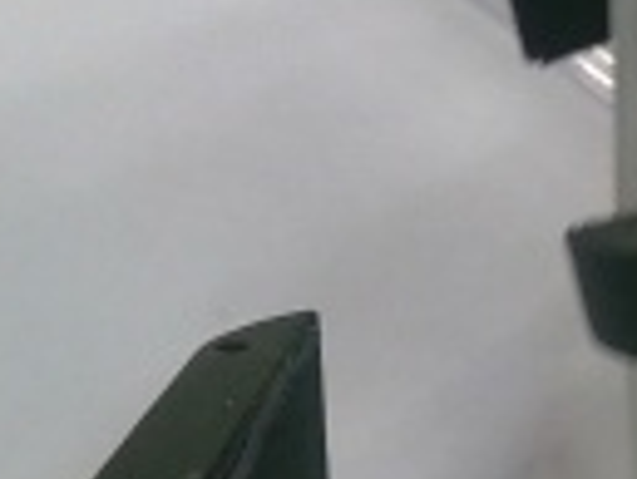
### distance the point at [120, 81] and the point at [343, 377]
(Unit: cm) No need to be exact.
Roughly 11 centimeters.

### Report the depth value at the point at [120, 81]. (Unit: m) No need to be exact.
Somewhere near 0.32 meters.

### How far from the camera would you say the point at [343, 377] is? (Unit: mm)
It's roughly 269 millimeters from the lens.

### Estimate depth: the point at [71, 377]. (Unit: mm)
The depth is 256 millimeters.

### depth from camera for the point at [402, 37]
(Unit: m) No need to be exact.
Around 0.35 meters.

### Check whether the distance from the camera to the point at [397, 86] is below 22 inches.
Yes.

